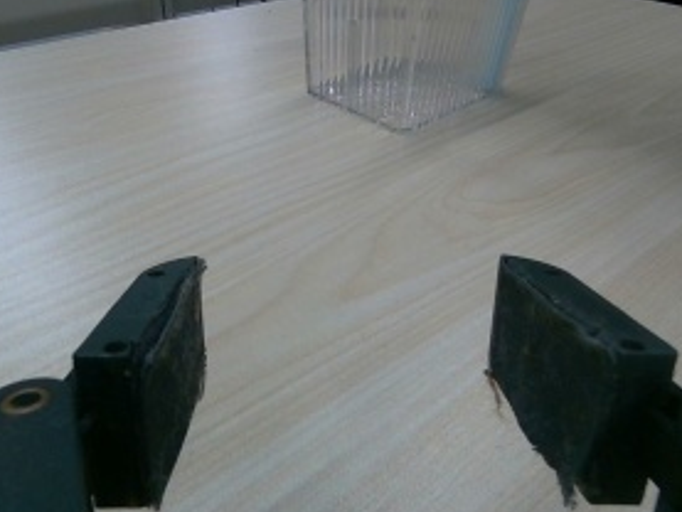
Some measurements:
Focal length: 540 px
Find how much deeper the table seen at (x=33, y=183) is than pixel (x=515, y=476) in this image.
100 millimeters
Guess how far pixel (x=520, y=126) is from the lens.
307 millimeters
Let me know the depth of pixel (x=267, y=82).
346 millimeters
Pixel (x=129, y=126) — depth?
289 millimeters
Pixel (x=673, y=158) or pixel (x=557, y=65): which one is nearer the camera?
Pixel (x=673, y=158)
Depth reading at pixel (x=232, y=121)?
297 millimeters
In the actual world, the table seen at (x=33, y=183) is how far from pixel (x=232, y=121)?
109 millimeters
